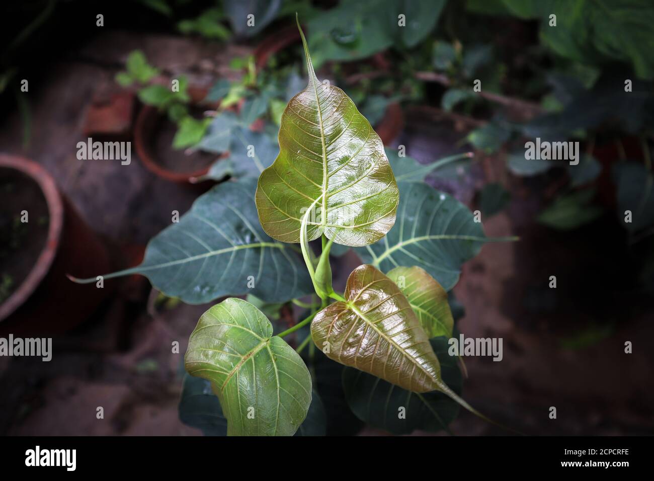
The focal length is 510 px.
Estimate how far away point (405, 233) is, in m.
0.49
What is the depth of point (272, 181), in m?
0.35
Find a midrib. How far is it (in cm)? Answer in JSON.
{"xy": [324, 155], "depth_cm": 34.7}
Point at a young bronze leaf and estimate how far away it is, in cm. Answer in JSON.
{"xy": [327, 172], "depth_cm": 35.5}
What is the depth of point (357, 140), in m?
0.34
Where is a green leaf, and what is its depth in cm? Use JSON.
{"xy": [221, 253], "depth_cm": 45.5}
